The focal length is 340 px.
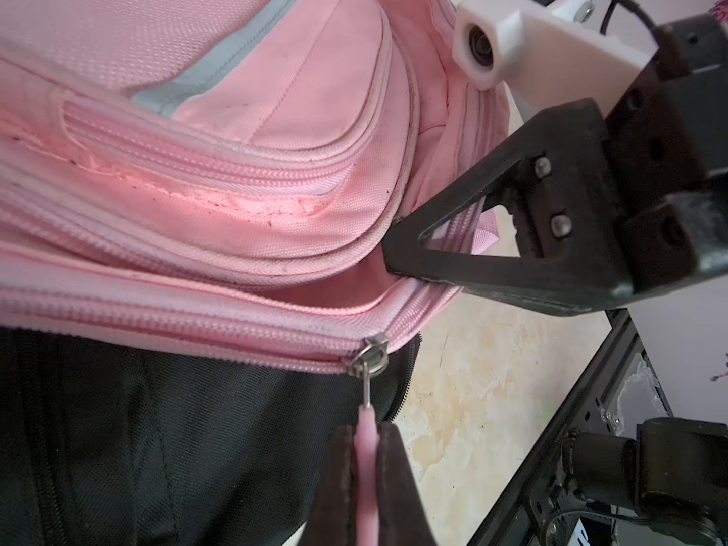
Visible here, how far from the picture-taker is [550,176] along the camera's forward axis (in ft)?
0.41

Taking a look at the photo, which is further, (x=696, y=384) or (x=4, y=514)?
(x=696, y=384)

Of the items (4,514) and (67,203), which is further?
(4,514)

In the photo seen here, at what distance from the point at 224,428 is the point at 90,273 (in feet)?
0.41

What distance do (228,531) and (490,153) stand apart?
8.43 inches

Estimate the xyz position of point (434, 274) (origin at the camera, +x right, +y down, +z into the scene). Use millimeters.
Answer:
(25, 0, 121)

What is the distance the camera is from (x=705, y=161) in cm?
8.2

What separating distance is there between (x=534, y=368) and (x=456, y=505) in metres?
0.19

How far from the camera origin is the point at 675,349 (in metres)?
0.57

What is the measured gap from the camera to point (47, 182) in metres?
0.08

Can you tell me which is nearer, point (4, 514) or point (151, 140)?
point (151, 140)

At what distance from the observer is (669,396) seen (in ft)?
1.94

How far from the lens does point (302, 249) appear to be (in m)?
0.12

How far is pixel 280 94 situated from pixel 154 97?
45mm

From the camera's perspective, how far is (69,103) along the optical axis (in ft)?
0.27

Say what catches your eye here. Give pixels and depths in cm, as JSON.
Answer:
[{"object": "metal slider", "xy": [368, 355], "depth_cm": 11.3}]

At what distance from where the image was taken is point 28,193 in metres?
0.08

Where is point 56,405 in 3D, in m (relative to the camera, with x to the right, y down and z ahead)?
(-0.125, 0.050, 0.138)
